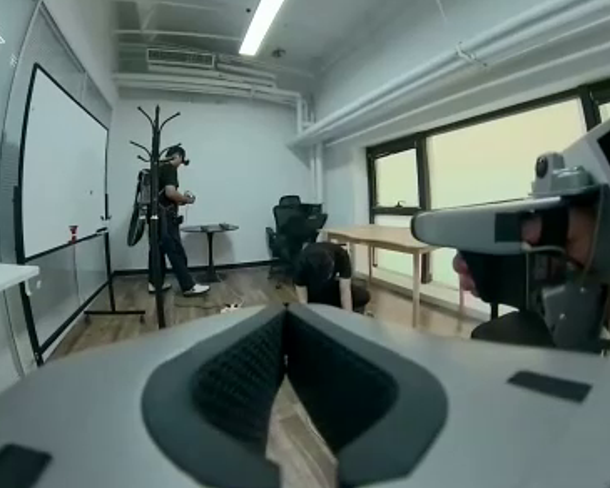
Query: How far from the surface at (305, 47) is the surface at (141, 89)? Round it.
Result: Around 8 ft
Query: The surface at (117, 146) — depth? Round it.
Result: Around 9 ft
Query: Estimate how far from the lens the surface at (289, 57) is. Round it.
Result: Around 10 ft
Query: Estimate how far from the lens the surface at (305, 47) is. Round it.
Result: Around 9 ft
